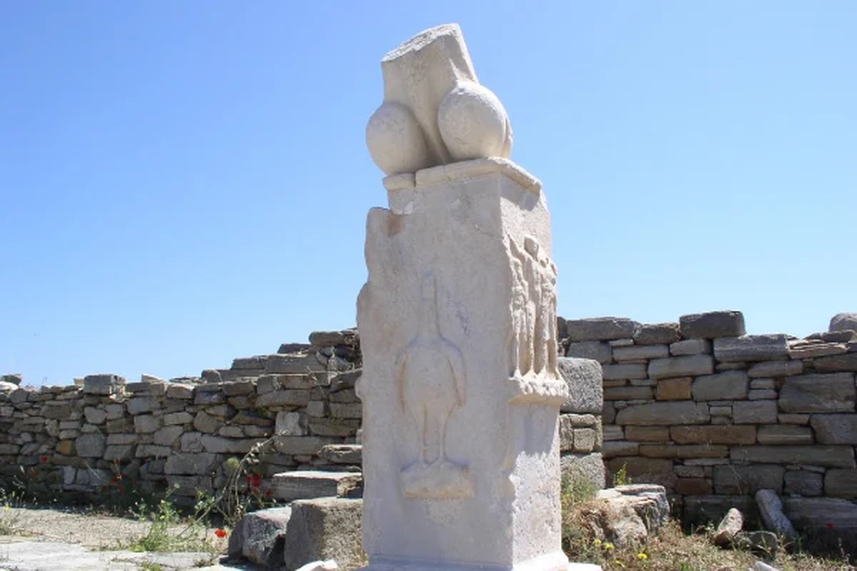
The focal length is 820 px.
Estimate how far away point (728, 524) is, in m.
6.129
